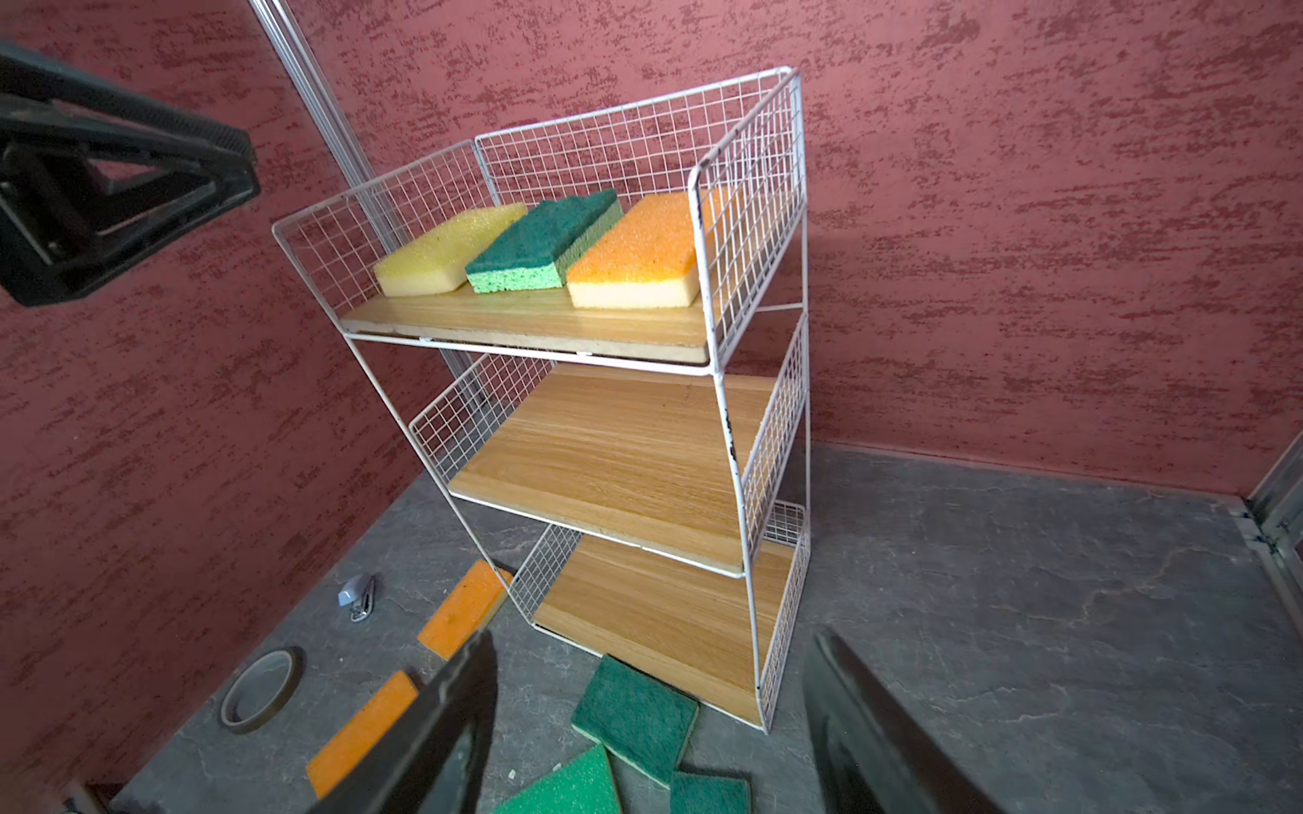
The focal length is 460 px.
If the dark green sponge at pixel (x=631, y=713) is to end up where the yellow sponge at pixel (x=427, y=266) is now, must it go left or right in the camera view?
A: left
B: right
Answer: A
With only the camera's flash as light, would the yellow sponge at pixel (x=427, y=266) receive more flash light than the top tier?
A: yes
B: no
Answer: A
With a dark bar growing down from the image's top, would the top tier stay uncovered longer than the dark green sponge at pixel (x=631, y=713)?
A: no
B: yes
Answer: A
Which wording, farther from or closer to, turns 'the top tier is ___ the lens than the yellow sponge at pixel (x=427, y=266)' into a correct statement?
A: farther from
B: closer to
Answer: A
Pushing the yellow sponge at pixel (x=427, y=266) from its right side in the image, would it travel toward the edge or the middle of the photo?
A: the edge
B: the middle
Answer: A
